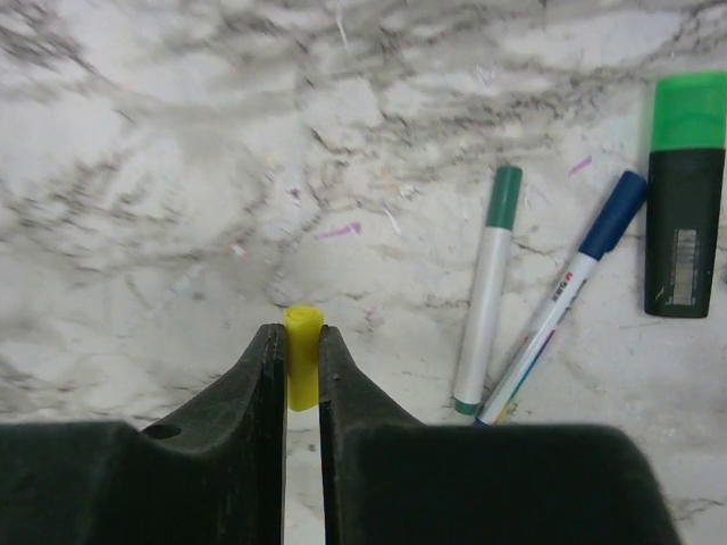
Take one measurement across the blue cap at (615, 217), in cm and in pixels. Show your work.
Physical size ~ 4.1 cm
Edge pixels: (591, 257), (640, 176)
Size in pixels = sqrt((640 - 591)**2 + (257 - 176)**2) = 95 px
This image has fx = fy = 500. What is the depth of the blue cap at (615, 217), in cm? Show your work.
Depth = focal length * physical size / size in pixels = 500 * 4.1 / 95 = 21.6 cm
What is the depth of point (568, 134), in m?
0.23
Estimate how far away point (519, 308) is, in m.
0.24
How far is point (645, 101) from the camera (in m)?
0.23
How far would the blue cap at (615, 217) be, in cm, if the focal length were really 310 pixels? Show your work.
Depth = focal length * physical size / size in pixels = 310 * 4.1 / 95 = 13.4 cm
